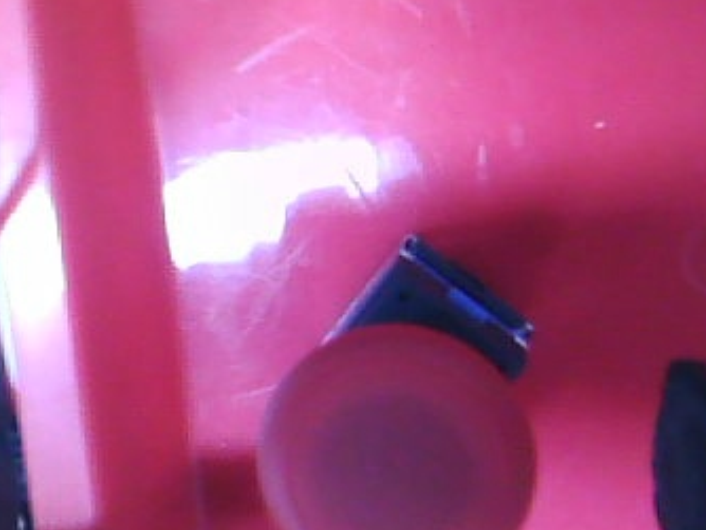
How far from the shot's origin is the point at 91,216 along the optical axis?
20.2 centimetres

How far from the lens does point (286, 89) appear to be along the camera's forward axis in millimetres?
212

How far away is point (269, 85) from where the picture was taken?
21.3 cm

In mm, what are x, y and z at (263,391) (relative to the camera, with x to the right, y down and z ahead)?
(-19, 27, 224)

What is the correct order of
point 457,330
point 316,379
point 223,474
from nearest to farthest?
point 316,379
point 457,330
point 223,474

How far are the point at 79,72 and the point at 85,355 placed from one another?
5.5 centimetres

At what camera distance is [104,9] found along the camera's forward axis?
208 mm

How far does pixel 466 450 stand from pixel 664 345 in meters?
0.09

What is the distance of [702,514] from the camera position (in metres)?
0.11

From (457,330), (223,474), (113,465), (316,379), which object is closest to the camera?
(316,379)

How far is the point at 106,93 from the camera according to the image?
20.7cm

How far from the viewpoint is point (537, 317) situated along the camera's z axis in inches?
8.48

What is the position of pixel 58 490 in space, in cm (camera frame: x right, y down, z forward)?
(-5.6, 4.3, 20.2)

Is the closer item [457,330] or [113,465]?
[457,330]

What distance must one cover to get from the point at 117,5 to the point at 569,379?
0.12 meters

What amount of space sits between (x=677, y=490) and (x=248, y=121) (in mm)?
128

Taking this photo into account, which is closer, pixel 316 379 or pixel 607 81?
pixel 316 379

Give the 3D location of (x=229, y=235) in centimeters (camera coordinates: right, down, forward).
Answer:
(-2.6, -0.6, 21.9)

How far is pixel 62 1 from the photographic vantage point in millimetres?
198

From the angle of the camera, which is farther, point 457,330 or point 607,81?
point 607,81

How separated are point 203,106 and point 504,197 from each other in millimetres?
65

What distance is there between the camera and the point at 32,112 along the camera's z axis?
19.2 centimetres
